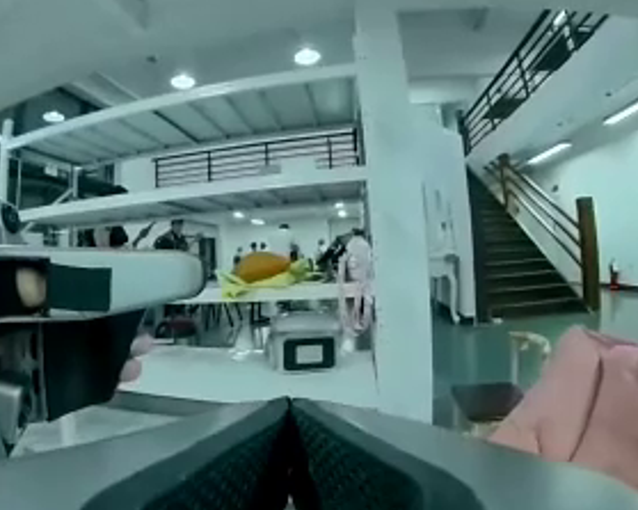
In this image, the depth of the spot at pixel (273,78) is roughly 1.3 metres.
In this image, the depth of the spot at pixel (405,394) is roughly 1.6 metres.
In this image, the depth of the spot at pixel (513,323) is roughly 3.4 metres.
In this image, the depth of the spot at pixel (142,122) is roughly 1.5 metres.
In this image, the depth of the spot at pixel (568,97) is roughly 3.6 metres.
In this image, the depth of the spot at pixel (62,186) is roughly 4.5 metres.
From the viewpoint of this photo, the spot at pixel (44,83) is 2.2 metres away.
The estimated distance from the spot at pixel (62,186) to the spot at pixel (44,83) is 2.8 metres.
